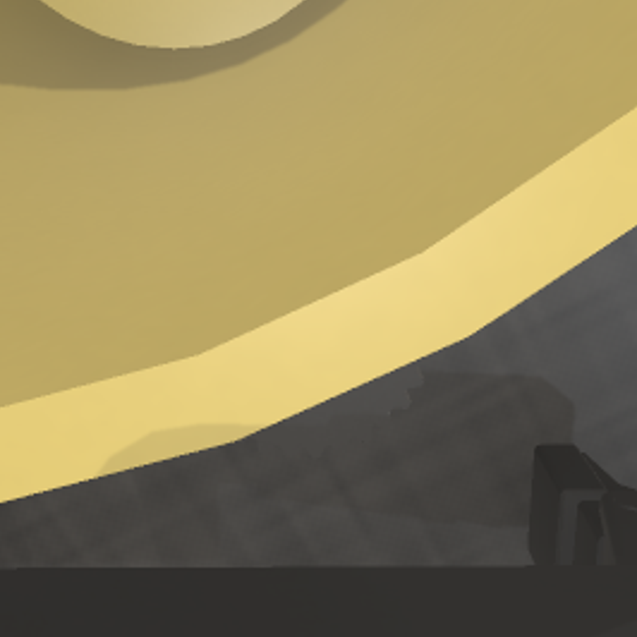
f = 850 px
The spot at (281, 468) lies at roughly 0.141 m from the camera.
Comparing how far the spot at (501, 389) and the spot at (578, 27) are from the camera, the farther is the spot at (501, 389).
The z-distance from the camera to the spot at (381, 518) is 0.144 m.
